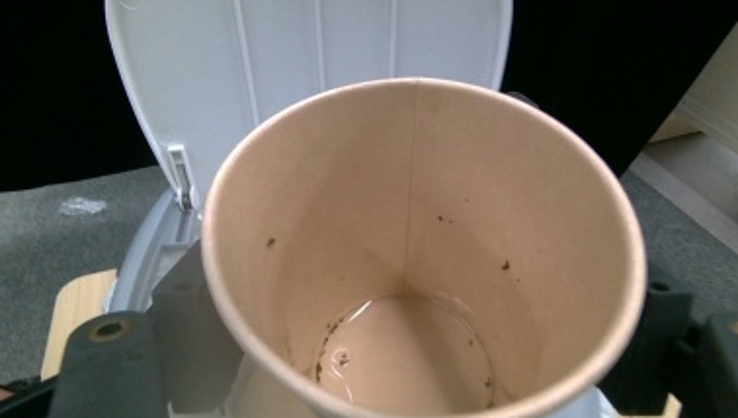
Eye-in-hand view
Find the paper cup and give the pixel. Answer: [426, 262]
